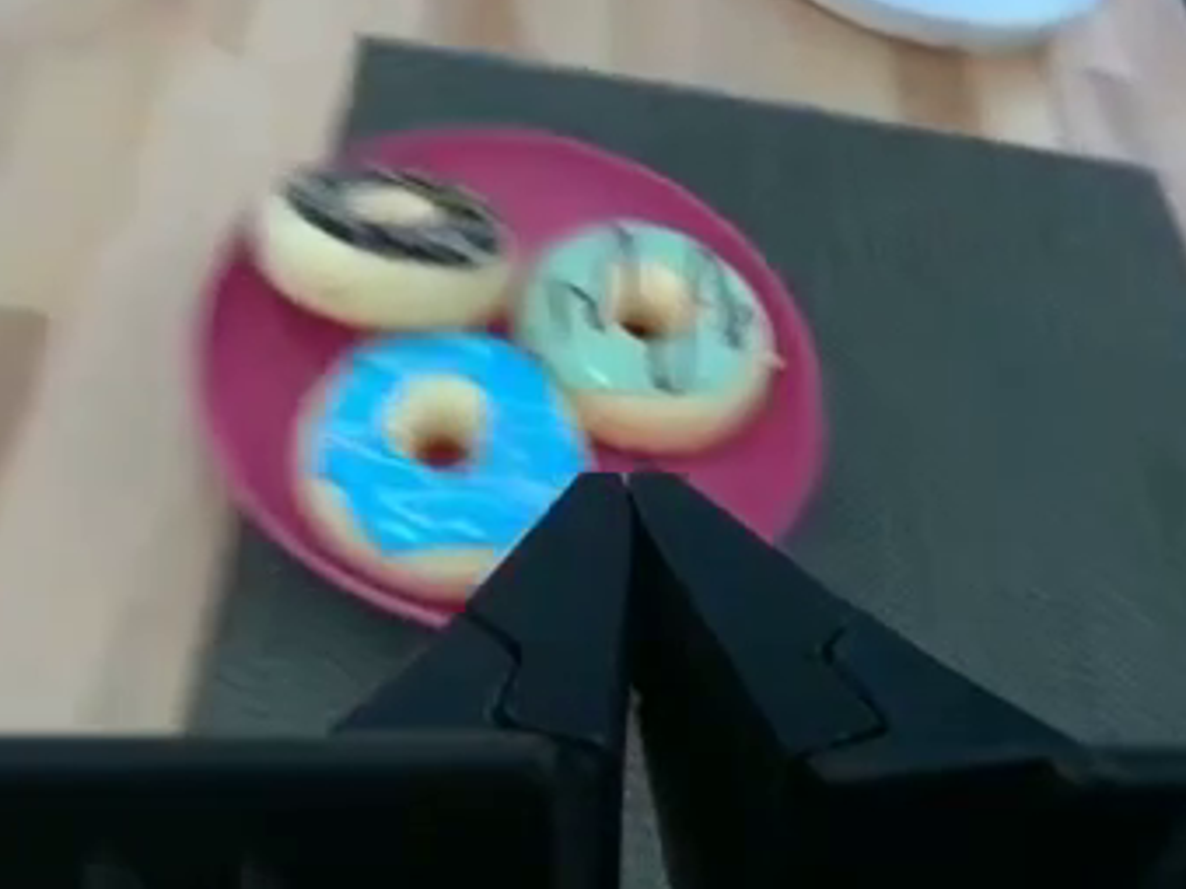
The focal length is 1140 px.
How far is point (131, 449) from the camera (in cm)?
34.1
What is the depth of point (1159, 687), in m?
0.344
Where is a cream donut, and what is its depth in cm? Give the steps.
Pixel: (376, 243)
Edges: (253, 248), (509, 248)
Apparent size = 509 - 253 = 256 px
Actual size ≈ 7.7 cm
Depth = focal length × actual size / apparent size = 1140 × 7.7 / 256 = 34.3 cm
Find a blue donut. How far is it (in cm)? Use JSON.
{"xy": [425, 509], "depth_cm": 30.6}
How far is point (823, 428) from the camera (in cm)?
38.7
